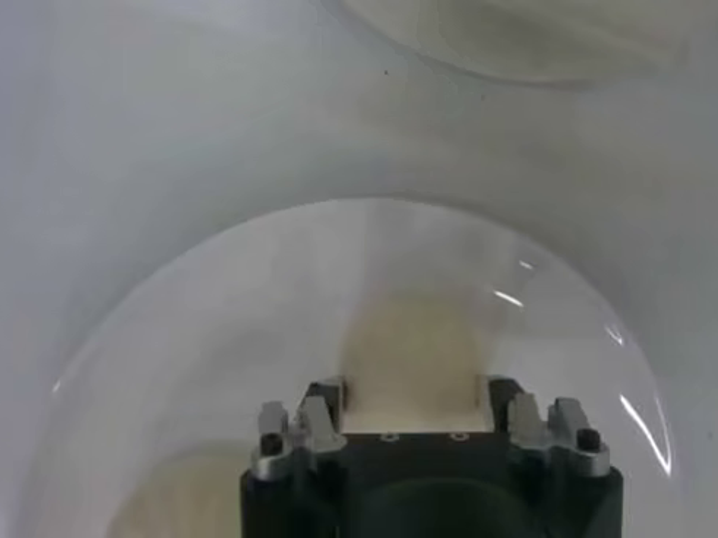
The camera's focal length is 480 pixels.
- depth to pixel <75, 57>: 23 centimetres.
- range pixel <326, 332> to pixel <512, 284>: 10 centimetres.
- measured distance pixel <75, 57> to pixel <484, 144>: 20 centimetres.
- distance from camera to pixel <40, 135>: 23 centimetres.
- measured depth of pixel <326, 332>: 24 centimetres.
